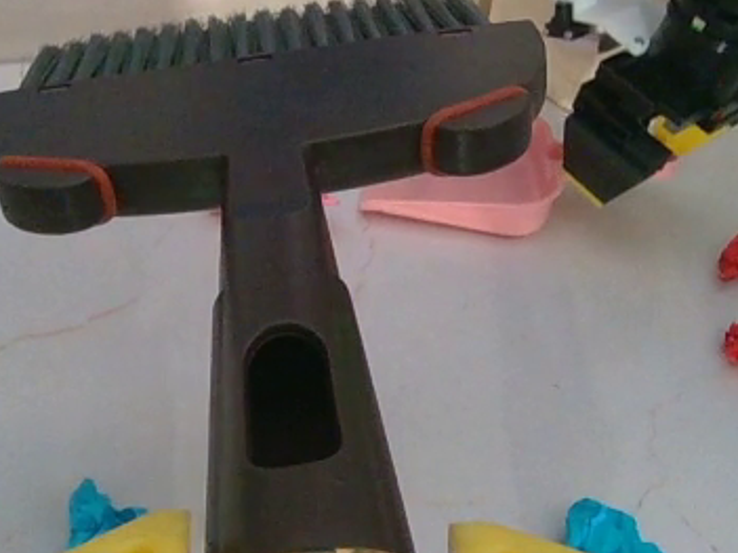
The vector from the dark brush at (259, 110) to the spot at (619, 511) has a length of 252 millimeters.
The distance from the camera to the dark brush at (259, 110) is 185 millimeters.
From the viewpoint of this photo, the spot at (158, 186) is 174 millimeters away.
